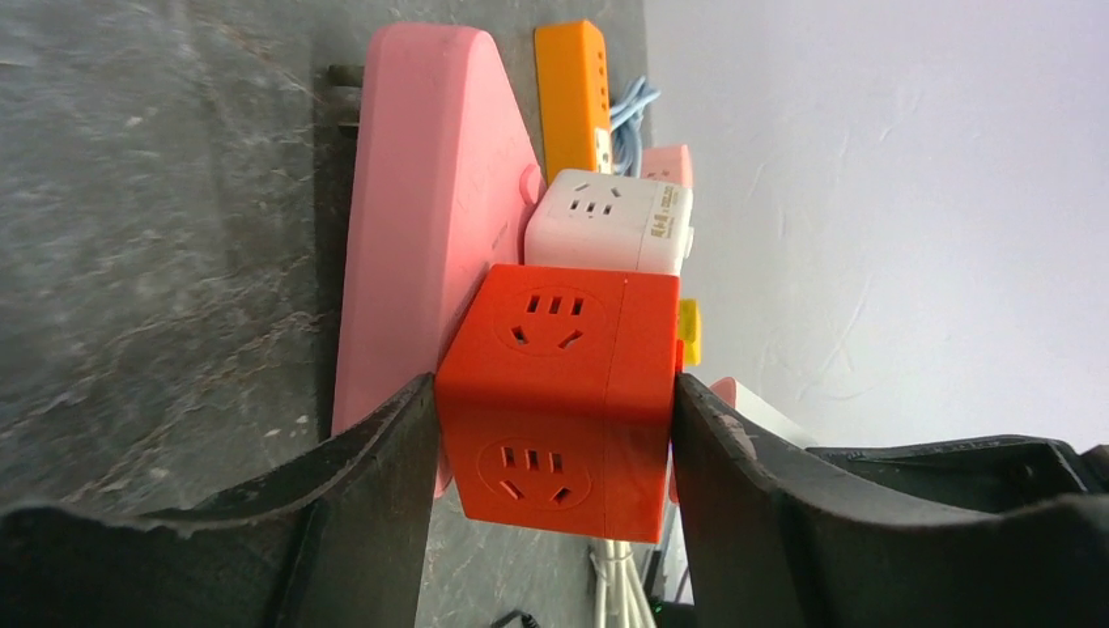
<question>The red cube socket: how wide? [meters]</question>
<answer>roughly 0.057 m</answer>
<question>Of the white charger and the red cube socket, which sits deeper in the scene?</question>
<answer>The white charger is farther.</answer>
